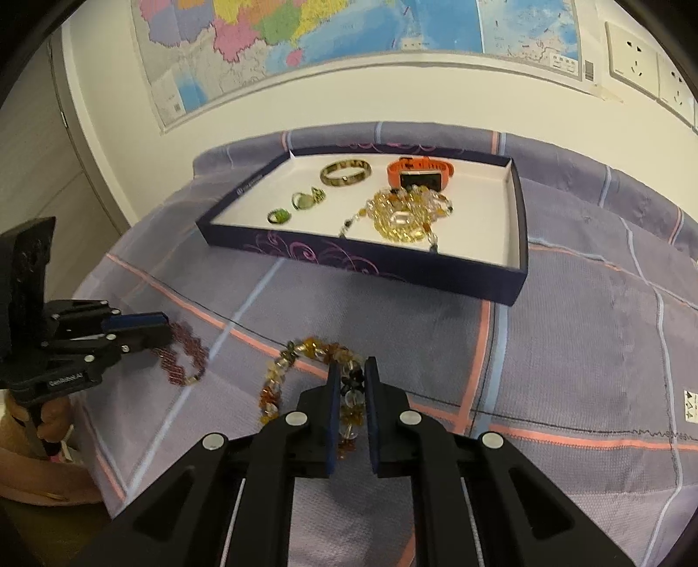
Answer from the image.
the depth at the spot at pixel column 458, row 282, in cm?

16cm.

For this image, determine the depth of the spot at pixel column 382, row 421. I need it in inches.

3in.

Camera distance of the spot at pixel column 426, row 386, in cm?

13cm.

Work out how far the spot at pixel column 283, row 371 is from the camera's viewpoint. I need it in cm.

15cm.

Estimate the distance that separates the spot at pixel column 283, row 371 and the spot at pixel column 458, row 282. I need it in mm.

119mm.

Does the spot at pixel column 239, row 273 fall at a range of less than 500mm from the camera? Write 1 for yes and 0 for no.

1

